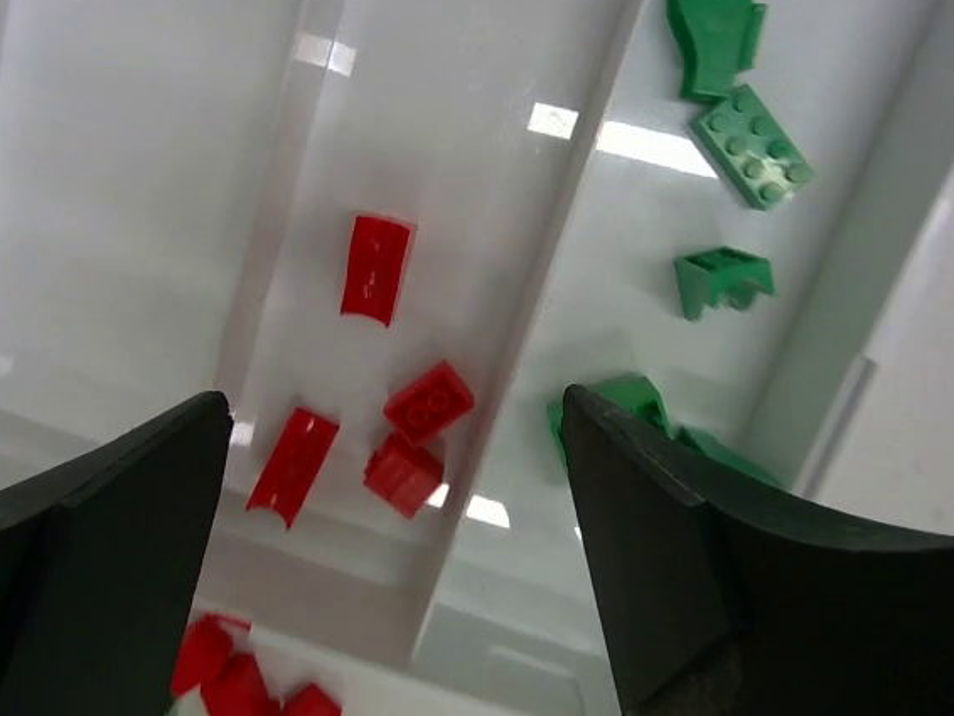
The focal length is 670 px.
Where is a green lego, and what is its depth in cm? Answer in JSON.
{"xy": [715, 21], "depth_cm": 17.3}
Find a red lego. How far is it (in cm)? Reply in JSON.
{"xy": [282, 489], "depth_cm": 21.5}
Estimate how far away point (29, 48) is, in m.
0.20
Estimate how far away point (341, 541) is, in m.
0.23
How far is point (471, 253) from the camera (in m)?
0.20
